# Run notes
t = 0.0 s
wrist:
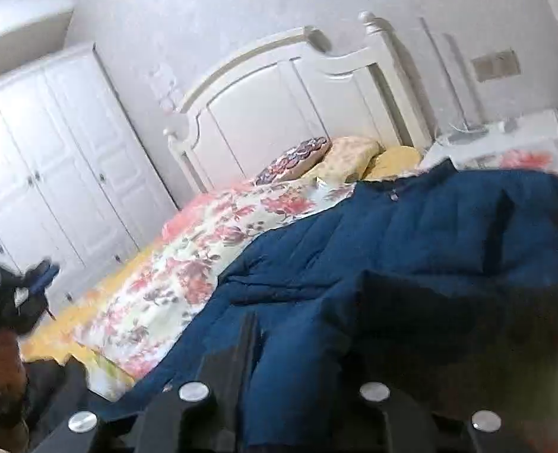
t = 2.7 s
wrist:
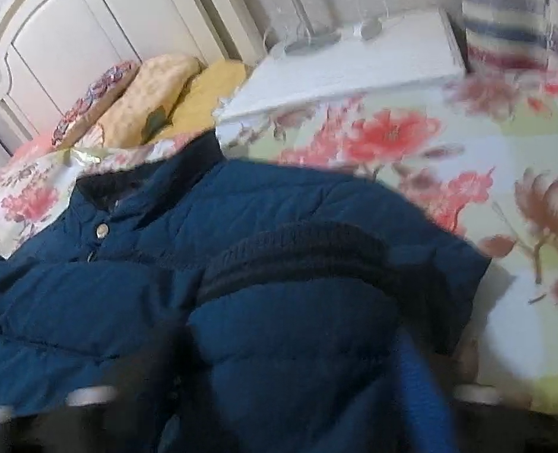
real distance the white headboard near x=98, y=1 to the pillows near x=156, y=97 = 0.5 m
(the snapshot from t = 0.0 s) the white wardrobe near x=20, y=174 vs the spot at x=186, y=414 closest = the spot at x=186, y=414
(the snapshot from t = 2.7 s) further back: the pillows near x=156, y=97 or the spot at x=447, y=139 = the pillows near x=156, y=97
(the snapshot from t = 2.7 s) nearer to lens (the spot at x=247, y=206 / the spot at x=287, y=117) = the spot at x=247, y=206
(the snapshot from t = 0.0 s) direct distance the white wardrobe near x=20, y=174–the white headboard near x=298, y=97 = 1.8 m
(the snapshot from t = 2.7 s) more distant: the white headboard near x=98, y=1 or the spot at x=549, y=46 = the white headboard near x=98, y=1
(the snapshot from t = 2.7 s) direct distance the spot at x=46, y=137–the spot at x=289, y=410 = 1.7 m
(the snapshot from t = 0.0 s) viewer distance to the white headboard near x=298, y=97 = 1.6 m
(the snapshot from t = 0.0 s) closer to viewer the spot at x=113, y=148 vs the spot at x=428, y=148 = the spot at x=428, y=148
